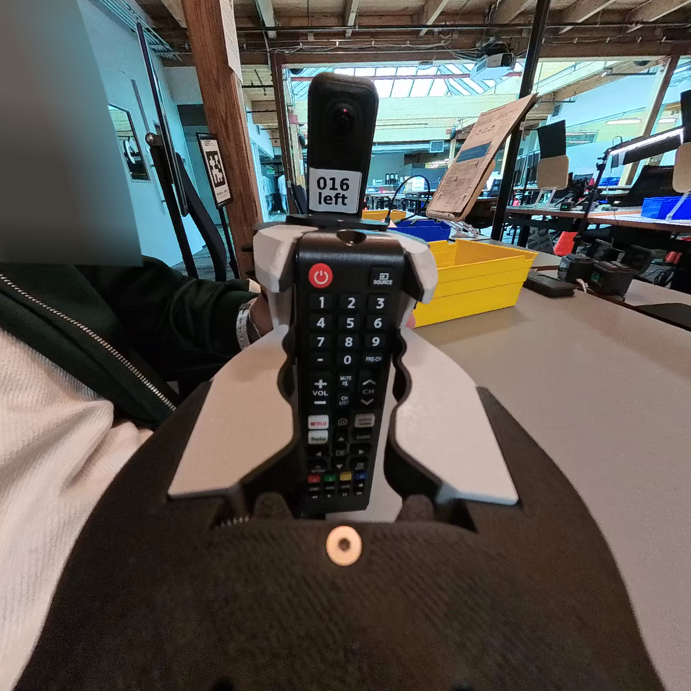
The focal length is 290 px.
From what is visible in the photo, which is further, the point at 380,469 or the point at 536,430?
the point at 536,430

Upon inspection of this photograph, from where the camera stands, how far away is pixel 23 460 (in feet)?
0.53

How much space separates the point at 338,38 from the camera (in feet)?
14.94

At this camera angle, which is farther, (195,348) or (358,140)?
(195,348)

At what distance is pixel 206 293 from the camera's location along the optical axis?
1.185 ft

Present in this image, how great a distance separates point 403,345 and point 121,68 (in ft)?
18.56

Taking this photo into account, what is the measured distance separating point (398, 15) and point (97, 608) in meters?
6.84

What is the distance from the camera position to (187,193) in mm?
949

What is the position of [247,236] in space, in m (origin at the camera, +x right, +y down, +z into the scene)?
(-0.604, -0.668, 1.784)

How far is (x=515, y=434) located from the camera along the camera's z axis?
77 mm

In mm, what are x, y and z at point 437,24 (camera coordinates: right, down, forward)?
(1361, -4747, 4290)

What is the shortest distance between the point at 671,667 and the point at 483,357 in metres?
0.31

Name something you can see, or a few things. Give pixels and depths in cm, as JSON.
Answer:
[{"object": "black TV remote", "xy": [346, 358], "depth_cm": 13.0}]

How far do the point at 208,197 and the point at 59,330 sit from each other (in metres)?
5.58

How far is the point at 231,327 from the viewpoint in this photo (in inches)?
13.90

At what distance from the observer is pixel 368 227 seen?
193 millimetres

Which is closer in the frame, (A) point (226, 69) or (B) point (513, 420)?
(B) point (513, 420)

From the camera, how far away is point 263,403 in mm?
85
